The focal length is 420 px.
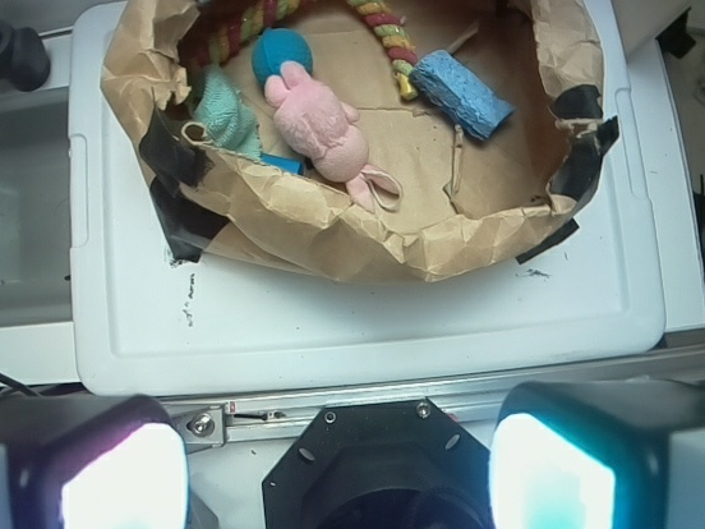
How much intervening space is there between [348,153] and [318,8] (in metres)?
0.12

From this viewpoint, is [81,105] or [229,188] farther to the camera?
[81,105]

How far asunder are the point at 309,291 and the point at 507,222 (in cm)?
14.6

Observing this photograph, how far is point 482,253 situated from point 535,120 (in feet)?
0.44

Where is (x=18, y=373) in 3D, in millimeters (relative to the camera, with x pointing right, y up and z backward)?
(-263, -86, -301)

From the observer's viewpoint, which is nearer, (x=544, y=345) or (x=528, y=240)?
(x=528, y=240)

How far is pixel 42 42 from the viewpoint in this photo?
1.029 feet

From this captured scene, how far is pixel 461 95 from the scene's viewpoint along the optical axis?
278mm

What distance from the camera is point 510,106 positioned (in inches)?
11.44

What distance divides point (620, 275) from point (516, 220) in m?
0.17

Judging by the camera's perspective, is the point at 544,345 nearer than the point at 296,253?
No

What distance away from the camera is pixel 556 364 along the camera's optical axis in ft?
0.99

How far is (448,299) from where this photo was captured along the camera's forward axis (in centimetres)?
30.1

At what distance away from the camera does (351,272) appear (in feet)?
0.68

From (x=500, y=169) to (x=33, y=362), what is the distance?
0.38 metres

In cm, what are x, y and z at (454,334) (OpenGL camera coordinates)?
(7.1, -4.9, -29.9)

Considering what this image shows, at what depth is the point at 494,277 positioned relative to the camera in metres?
0.30

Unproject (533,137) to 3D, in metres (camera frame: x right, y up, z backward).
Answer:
(0.123, 0.086, -0.290)

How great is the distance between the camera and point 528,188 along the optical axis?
0.30 metres

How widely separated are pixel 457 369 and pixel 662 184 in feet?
0.70

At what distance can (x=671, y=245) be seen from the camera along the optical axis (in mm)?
318
